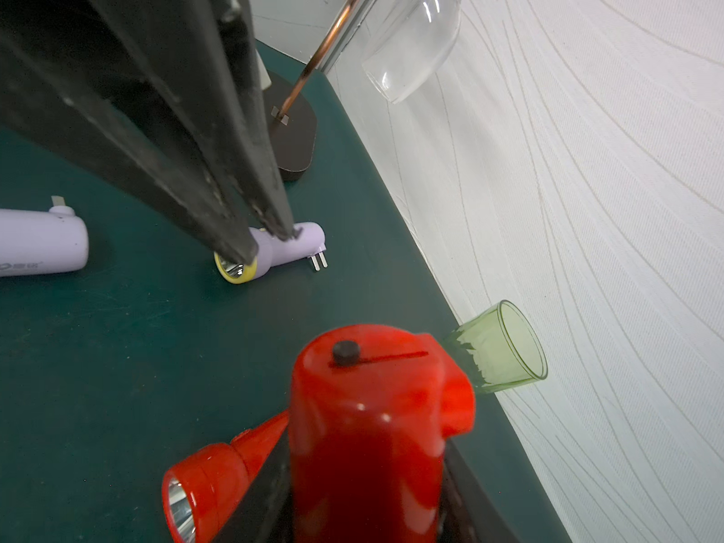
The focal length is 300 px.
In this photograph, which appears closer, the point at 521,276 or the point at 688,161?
the point at 688,161

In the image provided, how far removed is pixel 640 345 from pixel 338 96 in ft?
2.263

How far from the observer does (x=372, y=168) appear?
0.638 metres

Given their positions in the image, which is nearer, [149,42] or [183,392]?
[149,42]

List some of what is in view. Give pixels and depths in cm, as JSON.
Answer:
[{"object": "red flashlight", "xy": [367, 424], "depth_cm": 6.5}]

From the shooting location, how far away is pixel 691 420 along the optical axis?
15.68 inches

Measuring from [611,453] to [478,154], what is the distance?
47.0 centimetres

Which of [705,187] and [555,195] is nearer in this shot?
[705,187]

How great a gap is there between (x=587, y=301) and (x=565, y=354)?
83 millimetres

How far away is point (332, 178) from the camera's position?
19.85 inches

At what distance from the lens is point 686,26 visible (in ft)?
1.157

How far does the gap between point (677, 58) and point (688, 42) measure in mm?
16

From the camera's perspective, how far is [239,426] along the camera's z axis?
0.786ft

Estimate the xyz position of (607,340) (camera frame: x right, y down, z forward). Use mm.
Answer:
(353, 93, 444)

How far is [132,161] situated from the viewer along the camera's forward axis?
0.238ft

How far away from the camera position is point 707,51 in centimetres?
34.6

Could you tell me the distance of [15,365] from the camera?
0.173 m

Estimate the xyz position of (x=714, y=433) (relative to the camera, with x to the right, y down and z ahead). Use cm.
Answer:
(43.7, 18.8, 38.6)
